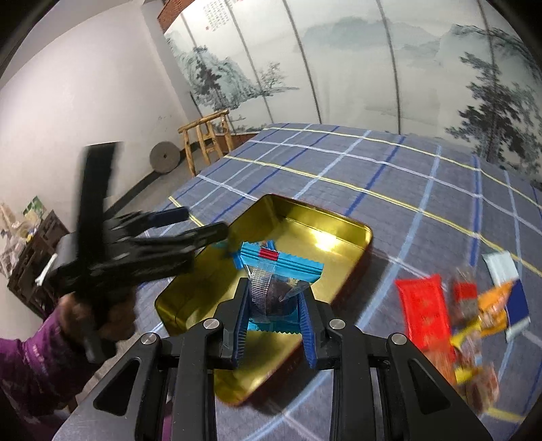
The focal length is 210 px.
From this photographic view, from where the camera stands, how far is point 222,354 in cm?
6.4

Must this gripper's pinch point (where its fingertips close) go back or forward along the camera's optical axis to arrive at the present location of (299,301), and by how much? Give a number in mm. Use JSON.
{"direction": "back", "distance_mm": 25}

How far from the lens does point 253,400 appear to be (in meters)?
0.138

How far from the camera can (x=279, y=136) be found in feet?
2.035

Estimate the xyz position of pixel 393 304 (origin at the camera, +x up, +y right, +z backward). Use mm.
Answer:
(-83, 135, -194)

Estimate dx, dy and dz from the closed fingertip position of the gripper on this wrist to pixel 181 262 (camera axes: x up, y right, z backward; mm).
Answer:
(13, -67, -12)

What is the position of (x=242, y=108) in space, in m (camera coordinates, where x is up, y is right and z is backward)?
(1.036, -0.250, -1.554)

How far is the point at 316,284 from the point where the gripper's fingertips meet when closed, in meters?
0.128

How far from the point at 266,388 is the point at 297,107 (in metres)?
1.420

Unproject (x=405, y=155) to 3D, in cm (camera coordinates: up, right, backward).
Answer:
(16.7, 29.7, -37.5)

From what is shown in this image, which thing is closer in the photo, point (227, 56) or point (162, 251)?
point (162, 251)

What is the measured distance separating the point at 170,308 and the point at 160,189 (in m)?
2.629

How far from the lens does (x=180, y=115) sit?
8.431 ft

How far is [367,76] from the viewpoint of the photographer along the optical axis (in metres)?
0.734

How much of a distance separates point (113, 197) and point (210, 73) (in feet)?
7.274

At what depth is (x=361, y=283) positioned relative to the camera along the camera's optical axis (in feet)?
0.741

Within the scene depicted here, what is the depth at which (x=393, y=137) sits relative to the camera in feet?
1.453

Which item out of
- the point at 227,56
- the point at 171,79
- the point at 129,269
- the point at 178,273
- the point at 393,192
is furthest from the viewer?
the point at 171,79

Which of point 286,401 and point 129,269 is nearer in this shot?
point 129,269

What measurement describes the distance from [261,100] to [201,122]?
1.615 ft

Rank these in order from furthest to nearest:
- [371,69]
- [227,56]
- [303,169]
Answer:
[227,56]
[371,69]
[303,169]

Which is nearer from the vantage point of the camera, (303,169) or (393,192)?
(393,192)

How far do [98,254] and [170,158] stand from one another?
10.258 feet

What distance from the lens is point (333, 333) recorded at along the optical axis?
0.073 meters

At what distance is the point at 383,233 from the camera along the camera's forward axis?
26.4cm

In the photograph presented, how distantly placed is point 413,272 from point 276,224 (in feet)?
0.708

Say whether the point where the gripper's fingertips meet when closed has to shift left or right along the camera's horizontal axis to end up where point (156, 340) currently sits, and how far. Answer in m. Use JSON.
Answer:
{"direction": "left", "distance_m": 0.046}
